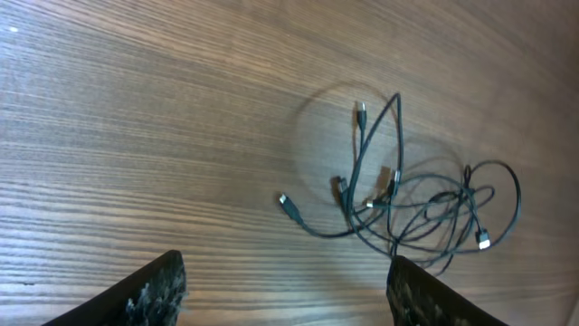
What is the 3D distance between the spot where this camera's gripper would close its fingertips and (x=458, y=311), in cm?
5.0

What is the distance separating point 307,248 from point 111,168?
0.708 feet

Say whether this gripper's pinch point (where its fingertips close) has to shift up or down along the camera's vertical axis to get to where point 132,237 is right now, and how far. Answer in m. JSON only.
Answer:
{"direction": "down", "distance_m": 0.032}

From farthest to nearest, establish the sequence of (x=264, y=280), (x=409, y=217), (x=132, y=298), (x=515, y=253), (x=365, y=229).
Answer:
(x=515, y=253)
(x=409, y=217)
(x=365, y=229)
(x=264, y=280)
(x=132, y=298)

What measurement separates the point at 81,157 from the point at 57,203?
4.2cm

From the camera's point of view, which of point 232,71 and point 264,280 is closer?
point 232,71

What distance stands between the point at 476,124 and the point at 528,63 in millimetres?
128

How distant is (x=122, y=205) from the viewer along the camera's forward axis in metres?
0.25

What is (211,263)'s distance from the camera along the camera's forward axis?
11.66 inches

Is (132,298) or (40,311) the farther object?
(40,311)

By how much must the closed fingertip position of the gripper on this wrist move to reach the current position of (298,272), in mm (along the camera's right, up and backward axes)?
(10, -93, -249)

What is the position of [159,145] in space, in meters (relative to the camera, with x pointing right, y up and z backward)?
(-0.111, 0.016, -0.250)

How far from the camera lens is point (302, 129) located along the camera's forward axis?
30.1cm

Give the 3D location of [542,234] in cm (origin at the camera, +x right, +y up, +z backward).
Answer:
(49.3, -13.9, -56.8)

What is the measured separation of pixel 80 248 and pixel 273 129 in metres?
0.20

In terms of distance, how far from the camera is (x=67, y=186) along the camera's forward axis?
22.9cm

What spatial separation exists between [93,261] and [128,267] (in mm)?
28

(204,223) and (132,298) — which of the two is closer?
(132,298)

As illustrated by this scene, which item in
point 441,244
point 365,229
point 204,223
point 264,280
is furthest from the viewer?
point 441,244

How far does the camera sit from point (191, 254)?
28.5 cm

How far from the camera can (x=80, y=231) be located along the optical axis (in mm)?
241

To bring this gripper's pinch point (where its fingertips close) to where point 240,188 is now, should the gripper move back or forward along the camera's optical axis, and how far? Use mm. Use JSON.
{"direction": "forward", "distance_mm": 194}

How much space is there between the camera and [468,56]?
1.222 ft

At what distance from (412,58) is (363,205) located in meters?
0.18

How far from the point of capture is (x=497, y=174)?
1.507ft

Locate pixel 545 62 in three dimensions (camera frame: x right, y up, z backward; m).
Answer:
(0.386, 0.152, -0.440)

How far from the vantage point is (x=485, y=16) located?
0.37 metres
